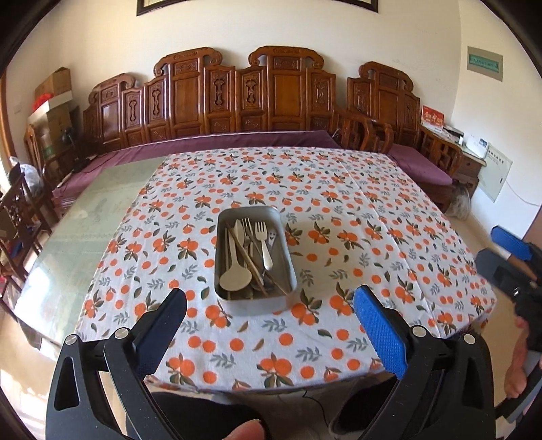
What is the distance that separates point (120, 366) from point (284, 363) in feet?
0.85

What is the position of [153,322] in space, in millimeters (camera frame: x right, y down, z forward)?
(-52, 41, 76)

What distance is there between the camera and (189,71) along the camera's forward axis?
104.8 cm

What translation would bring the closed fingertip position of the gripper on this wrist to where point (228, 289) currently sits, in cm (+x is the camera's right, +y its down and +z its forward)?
(-6.4, 5.6, 17.5)

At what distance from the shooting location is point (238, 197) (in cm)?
53.5

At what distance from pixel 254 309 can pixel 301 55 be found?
151.6cm

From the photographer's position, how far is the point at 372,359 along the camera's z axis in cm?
24.6

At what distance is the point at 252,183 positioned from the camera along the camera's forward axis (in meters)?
0.59

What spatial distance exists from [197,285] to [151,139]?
4.697 feet

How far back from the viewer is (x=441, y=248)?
0.41 m

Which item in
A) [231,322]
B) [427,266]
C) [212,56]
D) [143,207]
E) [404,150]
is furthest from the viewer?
[404,150]

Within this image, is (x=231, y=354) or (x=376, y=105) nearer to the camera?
(x=231, y=354)

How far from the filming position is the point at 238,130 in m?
1.31

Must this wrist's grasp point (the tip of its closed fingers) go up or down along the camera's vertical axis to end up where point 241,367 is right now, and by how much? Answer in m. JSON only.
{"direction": "down", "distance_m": 0.158}

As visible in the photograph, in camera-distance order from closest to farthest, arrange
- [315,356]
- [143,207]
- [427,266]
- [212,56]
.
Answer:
[315,356] → [427,266] → [143,207] → [212,56]

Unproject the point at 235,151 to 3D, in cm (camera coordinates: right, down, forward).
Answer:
(-13.6, -30.7, 76.6)

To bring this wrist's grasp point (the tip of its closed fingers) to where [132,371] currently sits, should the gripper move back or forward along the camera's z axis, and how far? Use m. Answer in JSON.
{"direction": "back", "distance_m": 0.084}

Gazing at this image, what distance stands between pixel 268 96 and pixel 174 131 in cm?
70.1

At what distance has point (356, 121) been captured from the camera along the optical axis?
94.0 cm

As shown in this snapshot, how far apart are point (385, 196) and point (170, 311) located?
0.64 meters

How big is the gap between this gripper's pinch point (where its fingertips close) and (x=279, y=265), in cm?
25.2

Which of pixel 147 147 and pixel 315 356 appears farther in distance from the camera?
pixel 147 147

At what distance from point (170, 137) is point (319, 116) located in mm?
1079

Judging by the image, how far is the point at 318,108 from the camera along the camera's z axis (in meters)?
1.25

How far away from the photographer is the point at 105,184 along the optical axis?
24.45 inches

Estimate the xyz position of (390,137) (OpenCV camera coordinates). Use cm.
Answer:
(59.8, -46.3, 84.4)

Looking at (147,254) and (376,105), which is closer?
(147,254)
